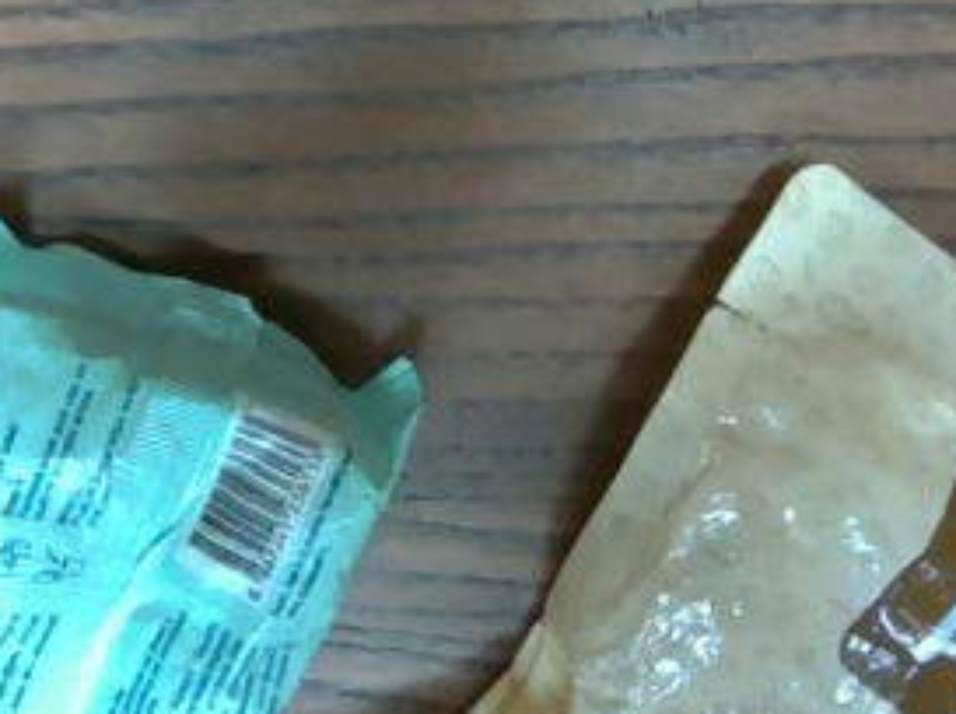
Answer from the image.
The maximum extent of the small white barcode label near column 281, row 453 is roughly one inch.
